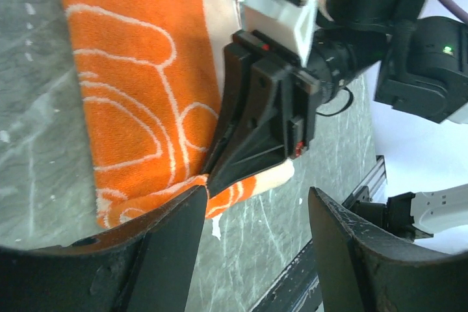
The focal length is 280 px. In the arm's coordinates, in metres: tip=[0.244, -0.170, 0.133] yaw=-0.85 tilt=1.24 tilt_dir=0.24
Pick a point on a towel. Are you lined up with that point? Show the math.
Towel: pixel (148, 45)
Going straight down, the gripper lands at: (146, 188)
Error right in the image ≈ -0.008 m
Error up in the image ≈ 0.111 m
Image right, in the arm's axes = (cos(yaw), sin(yaw)) = (cos(-0.85), sin(-0.85)) = (0.660, -0.751)
Image up, in the arm's axes = (-sin(yaw), cos(yaw)) = (0.751, 0.660)
Move = error right * image right + error up * image up = -0.008 * (0.660, -0.751) + 0.111 * (0.751, 0.660) = (0.078, 0.079) m
Target = tip + move = (0.244, -0.170) + (0.078, 0.079) = (0.322, -0.091) m
Length of the move = sqrt(0.078^2 + 0.079^2) = 0.111 m
Lined up (within 0.02 m)? 0.111 >= 0.02, so no
